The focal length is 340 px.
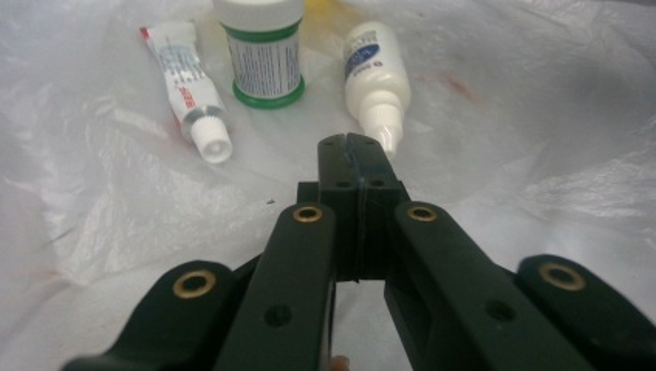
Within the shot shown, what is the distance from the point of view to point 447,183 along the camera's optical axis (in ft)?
0.498

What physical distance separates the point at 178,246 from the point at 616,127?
0.229 m

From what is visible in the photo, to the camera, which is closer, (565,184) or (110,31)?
(565,184)

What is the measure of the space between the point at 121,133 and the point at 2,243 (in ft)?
0.205

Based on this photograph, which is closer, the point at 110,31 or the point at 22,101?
the point at 22,101

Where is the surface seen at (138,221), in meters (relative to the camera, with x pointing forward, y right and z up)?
(0.133, -0.076, -0.014)

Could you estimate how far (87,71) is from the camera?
184mm

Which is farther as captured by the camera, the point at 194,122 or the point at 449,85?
the point at 449,85

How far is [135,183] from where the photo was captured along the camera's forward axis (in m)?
0.144

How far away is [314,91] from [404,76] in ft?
0.166

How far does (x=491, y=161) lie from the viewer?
0.529 feet

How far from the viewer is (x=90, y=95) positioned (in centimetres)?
17.4

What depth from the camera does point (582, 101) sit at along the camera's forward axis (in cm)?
19.6

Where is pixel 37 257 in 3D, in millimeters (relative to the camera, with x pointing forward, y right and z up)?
(122, -107, -26)

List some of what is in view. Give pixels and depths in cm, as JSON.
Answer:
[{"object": "dropper bottle", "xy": [372, 76], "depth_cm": 16.1}]

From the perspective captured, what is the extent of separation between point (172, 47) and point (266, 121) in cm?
8.4

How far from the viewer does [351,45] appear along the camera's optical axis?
182 mm

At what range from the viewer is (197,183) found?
14.6 cm
